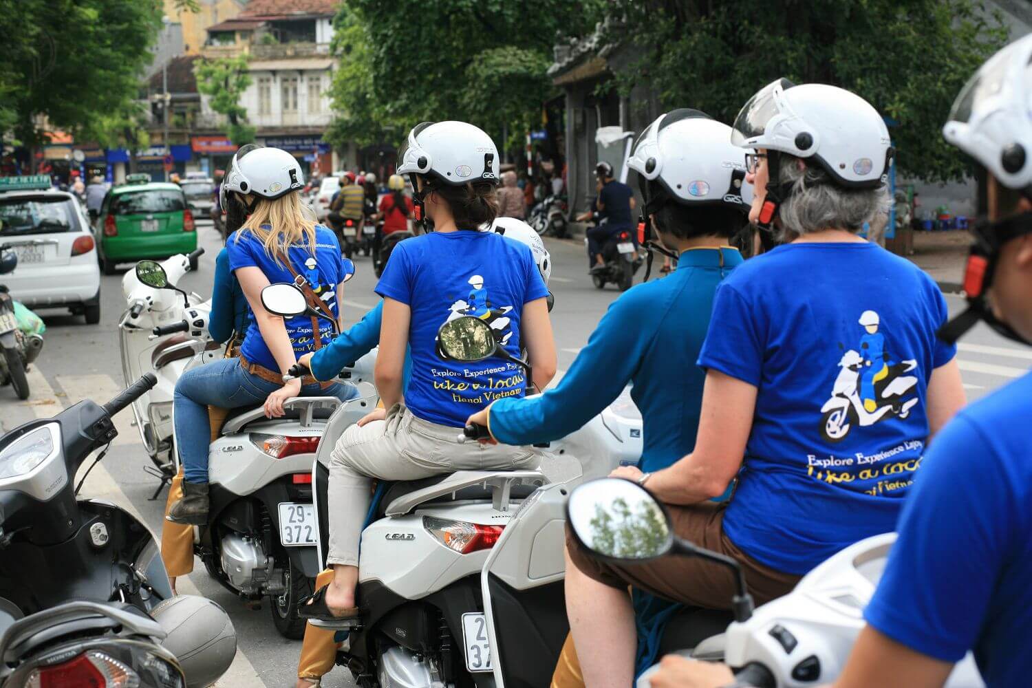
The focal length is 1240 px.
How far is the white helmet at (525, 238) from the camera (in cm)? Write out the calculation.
Edges: (494, 219), (551, 272)
Actual span ≈ 27.2 cm
Apparent span = √((551 − 494)² + (272 − 219)²) = 78 px
Depth = focal length × actual span ÷ apparent span = 1240 × 27.2 ÷ 78 = 432.4 cm
